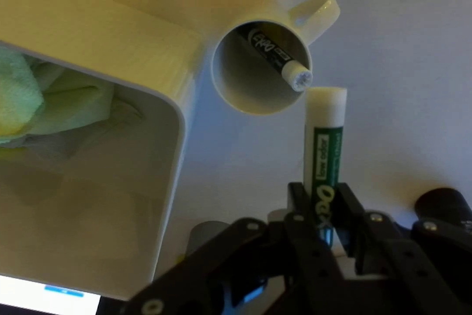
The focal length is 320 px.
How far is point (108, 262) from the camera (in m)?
0.405
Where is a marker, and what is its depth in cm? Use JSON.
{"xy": [326, 99], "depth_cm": 14.4}
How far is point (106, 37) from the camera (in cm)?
25.0
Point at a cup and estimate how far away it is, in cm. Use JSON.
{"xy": [252, 88], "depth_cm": 30.5}
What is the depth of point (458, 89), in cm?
37.2
